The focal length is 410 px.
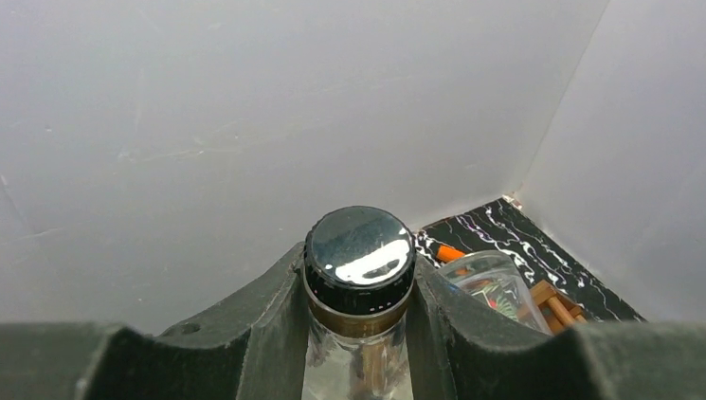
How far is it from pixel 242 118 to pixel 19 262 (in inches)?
10.30

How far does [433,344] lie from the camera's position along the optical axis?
0.079 metres

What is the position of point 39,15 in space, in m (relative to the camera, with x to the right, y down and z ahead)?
(-0.232, -0.136, 0.306)

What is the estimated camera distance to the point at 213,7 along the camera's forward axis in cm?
36.2

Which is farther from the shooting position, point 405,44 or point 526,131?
point 526,131

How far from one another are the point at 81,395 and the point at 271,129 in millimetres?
452

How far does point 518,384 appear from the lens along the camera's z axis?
45mm

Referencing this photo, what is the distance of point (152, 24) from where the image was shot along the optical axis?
34.6 cm

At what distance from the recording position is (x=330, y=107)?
0.492 meters

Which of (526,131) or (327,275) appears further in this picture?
(526,131)

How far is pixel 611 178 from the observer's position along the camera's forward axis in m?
0.682

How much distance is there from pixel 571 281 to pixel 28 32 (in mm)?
783

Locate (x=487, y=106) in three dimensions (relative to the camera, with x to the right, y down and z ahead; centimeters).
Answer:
(21.4, -14.8, 64.6)

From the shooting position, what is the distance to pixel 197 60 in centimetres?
38.3

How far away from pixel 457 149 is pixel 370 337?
597 millimetres

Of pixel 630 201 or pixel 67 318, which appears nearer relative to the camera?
pixel 67 318

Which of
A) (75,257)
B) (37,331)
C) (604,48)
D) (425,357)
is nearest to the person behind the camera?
(37,331)

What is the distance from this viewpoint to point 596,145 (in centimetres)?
69.3

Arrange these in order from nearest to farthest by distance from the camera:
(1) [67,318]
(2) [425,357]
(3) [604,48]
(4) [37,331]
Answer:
(4) [37,331], (2) [425,357], (1) [67,318], (3) [604,48]

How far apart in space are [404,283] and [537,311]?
0.279 m

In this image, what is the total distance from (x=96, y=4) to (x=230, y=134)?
0.164 meters

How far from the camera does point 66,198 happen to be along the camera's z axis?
39.6 cm

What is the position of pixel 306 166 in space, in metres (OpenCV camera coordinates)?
(-0.059, -0.043, 0.529)
